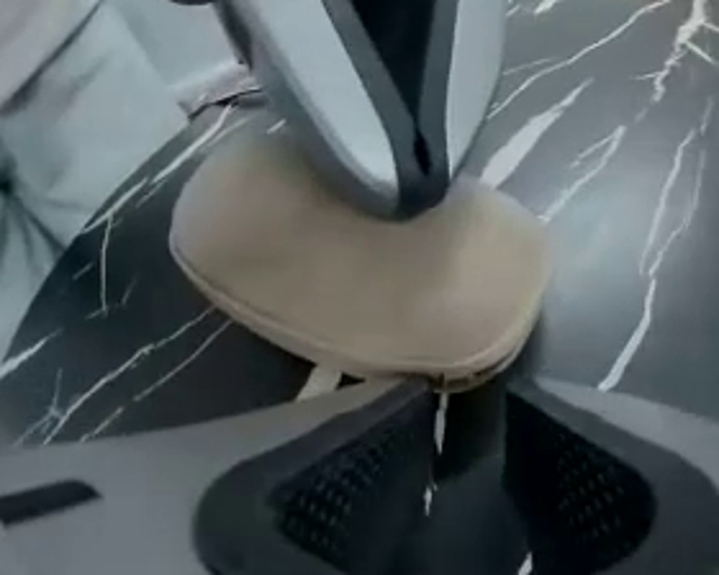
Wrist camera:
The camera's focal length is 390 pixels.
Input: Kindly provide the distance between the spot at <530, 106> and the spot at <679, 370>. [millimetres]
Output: The Euclidean distance from the spot at <530, 106> to the spot at <679, 370> measures 169 millimetres.
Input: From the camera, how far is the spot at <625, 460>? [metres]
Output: The camera sees the spot at <625, 460> at a depth of 0.062 metres.
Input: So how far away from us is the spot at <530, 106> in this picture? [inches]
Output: The spot at <530, 106> lies at roughly 7.8 inches from the camera.
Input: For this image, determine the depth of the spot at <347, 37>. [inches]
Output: Measured from the camera, the spot at <347, 37> is 3.2 inches away.
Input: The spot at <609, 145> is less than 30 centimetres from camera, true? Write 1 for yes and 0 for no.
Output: 1
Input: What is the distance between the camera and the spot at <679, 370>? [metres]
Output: From where the picture was taken, the spot at <679, 370> is about 0.107 metres away.
